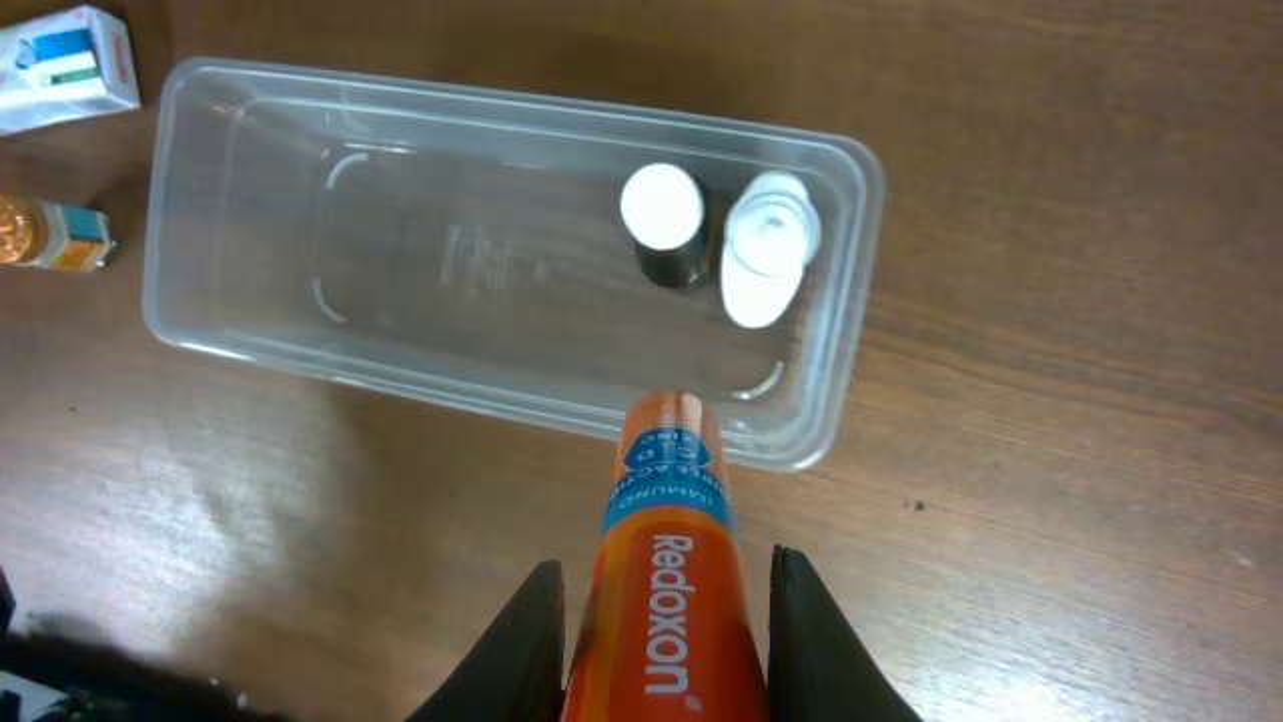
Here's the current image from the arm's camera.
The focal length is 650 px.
**In a right-to-left scan of the image, is the container near [389, 243] met after or before the midpoint?**
after

**Rejecting the object shown lower in the frame, which of the orange bottle near [666, 654] or the white cap near [772, 221] would be chosen?**
the white cap

**In a camera coordinate system whose z axis points into the scene, would the white cap near [772, 221] sit at a higher z than the orange bottle near [666, 654]?**
yes

**Which of the orange bottle near [666, 654] or the white cap near [772, 221] would a wiper moving downward from the image's top border reach sooner?**
the white cap

